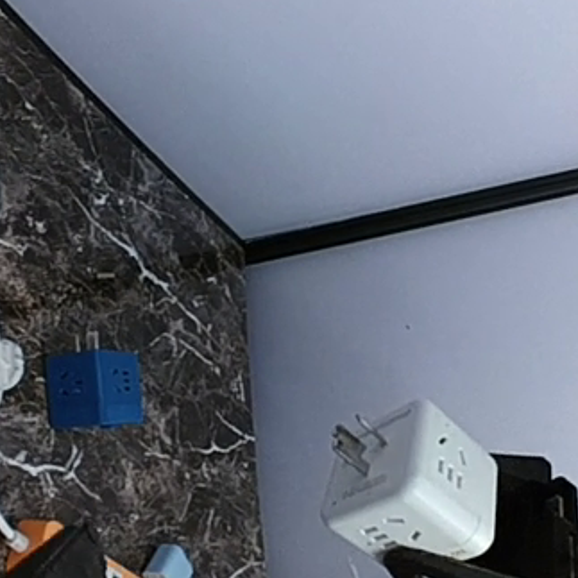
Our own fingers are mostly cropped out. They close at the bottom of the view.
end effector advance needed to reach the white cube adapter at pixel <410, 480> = 10.9 centimetres
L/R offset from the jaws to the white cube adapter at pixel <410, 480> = 2.1 centimetres right
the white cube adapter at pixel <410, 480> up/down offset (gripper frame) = 9.3 centimetres down
